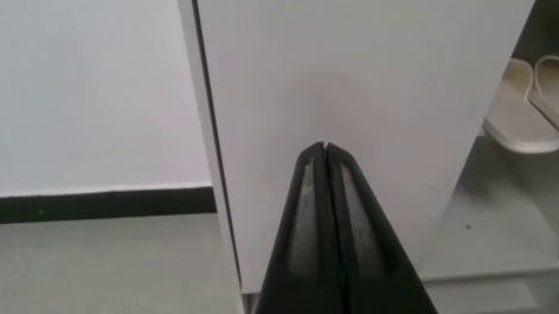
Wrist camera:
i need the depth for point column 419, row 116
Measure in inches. Seen from the camera, point column 419, row 116 lies at a depth of 13.6 in.
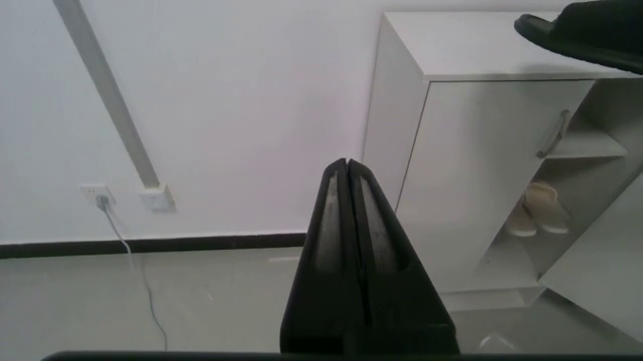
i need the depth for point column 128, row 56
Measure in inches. Seen from the camera, point column 128, row 56 lies at a depth of 27.7 in.
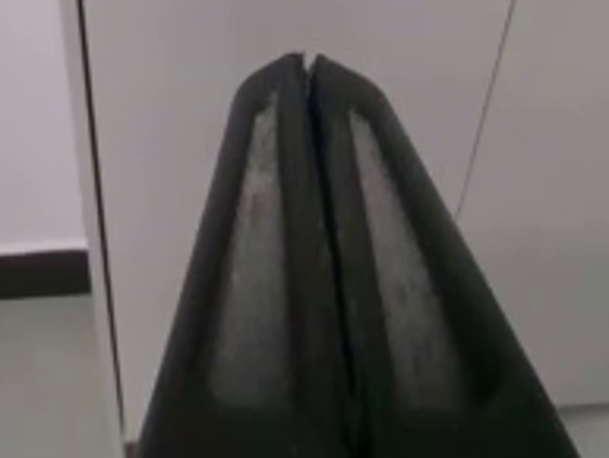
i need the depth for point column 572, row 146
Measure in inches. Seen from the camera, point column 572, row 146 lies at a depth of 29.0 in.
